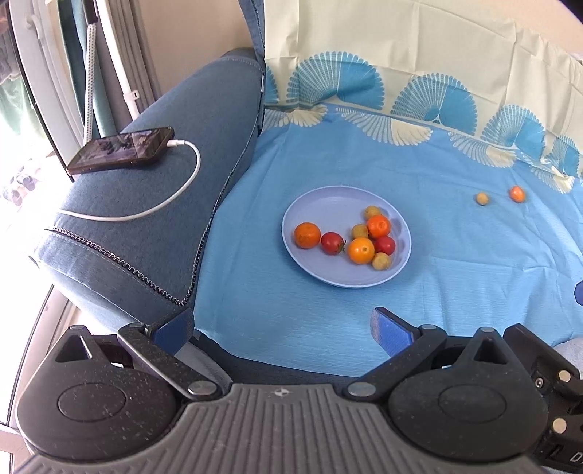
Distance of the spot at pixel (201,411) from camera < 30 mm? no
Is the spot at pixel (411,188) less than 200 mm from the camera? no
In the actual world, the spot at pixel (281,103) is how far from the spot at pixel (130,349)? Around 670 mm, point to point.
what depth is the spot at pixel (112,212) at Looks like 238 mm.
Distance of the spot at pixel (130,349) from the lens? Around 75 mm.
